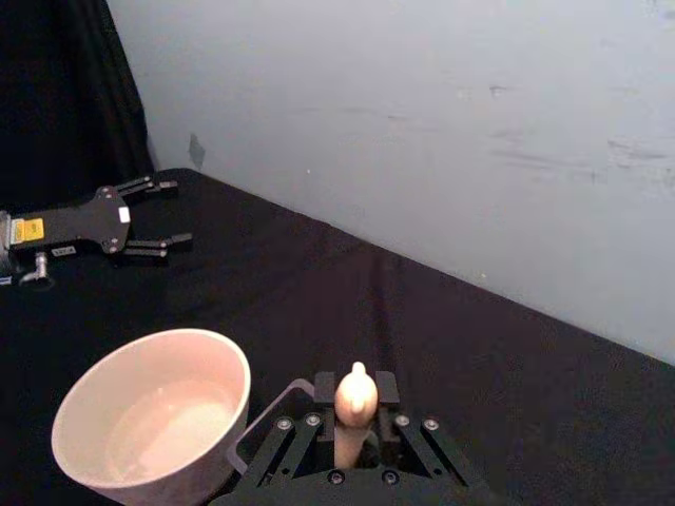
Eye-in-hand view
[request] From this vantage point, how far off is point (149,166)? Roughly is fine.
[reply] Approx. 99 cm.
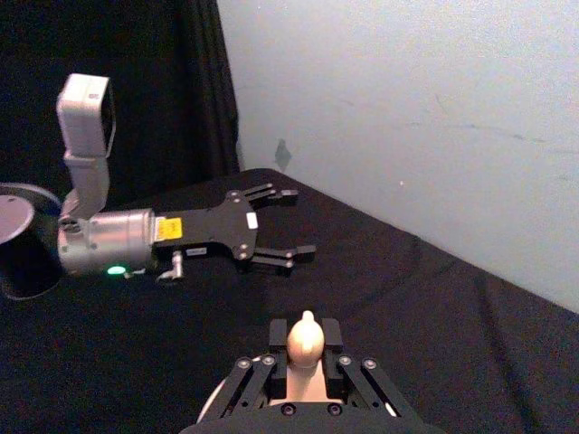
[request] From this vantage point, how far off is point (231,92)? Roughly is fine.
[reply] Approx. 89 cm.
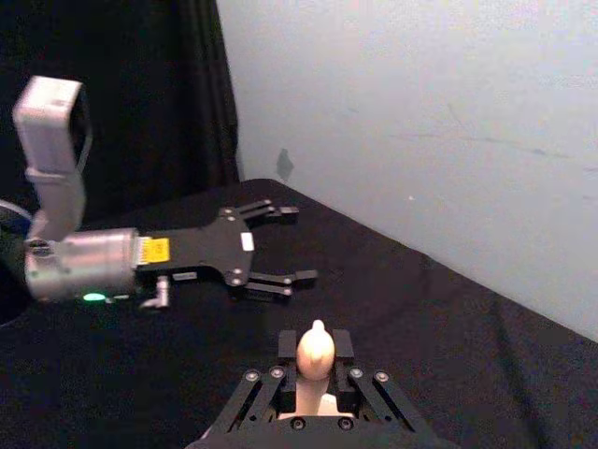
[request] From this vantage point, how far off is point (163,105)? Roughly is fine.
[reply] Approx. 86 cm.
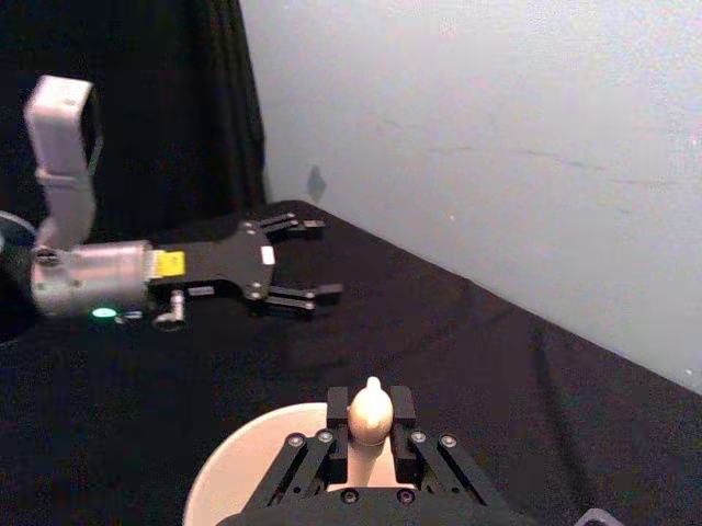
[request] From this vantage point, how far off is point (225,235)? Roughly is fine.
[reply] Approx. 74 cm.
